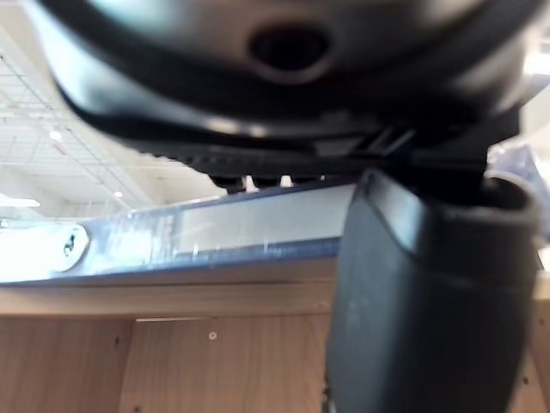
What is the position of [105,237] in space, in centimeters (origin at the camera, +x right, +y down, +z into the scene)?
(-5.9, 0.4, 8.3)

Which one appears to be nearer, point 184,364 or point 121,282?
point 121,282

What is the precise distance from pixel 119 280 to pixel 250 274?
0.156ft

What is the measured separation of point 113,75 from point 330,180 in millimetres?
53

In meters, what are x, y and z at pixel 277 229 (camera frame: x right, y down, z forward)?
(-0.002, 0.002, 0.072)

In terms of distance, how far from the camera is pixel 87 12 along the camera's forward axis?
0.101ft

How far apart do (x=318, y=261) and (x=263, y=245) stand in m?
0.02

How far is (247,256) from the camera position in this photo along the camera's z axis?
2.85 inches

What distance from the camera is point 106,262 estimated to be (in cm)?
8.2

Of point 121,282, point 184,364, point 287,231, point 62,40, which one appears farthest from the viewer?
point 184,364

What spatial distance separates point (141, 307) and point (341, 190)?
0.09 m

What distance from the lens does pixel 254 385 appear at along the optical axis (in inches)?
14.17

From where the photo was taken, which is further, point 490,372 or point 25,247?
point 25,247

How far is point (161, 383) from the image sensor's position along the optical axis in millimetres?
357

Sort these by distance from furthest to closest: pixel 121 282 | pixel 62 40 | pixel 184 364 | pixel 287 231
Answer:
pixel 184 364 > pixel 121 282 > pixel 287 231 > pixel 62 40

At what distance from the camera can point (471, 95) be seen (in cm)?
4.1

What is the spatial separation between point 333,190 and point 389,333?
47mm

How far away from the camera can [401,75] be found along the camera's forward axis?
0.04m

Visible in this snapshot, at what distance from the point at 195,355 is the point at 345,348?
396mm

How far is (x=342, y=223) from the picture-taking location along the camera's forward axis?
0.07 m

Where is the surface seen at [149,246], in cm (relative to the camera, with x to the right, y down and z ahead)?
(-4.1, 0.7, 7.8)

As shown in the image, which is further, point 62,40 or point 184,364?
point 184,364

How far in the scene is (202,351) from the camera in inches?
14.87
